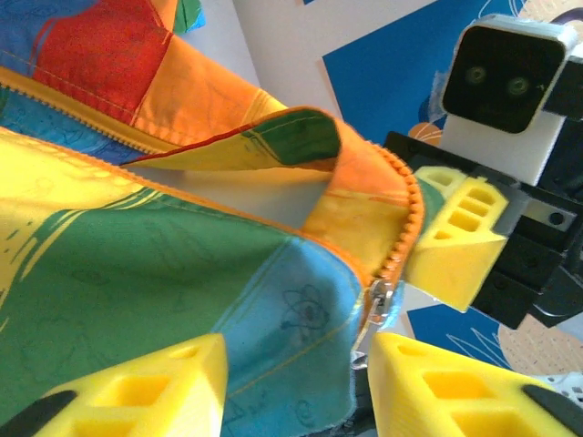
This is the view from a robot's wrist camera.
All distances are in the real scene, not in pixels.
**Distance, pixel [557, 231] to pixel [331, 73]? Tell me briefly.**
My estimate is 0.627 metres.

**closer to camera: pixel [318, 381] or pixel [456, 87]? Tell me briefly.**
Pixel [318, 381] is nearer the lens.

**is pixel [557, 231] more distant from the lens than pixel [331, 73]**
No

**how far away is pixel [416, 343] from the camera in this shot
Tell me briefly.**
Depth: 0.082 metres.

